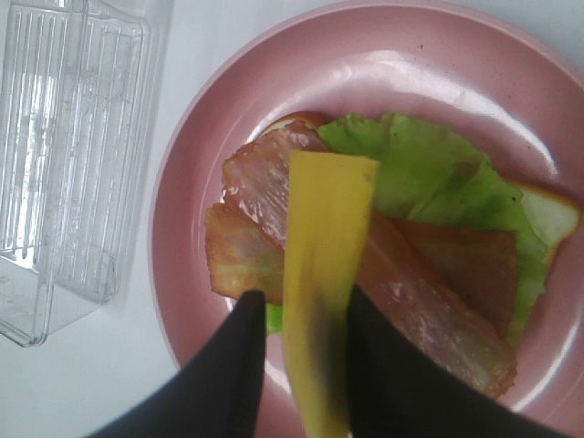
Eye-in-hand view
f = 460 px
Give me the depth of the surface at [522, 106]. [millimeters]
about 173 mm

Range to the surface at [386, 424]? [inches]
about 2.8 in

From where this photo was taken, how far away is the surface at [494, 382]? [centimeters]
about 16.1 cm

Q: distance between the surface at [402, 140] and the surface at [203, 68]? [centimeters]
about 12.4 cm

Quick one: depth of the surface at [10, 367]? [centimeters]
about 33.5 cm

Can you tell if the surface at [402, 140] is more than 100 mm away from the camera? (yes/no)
yes

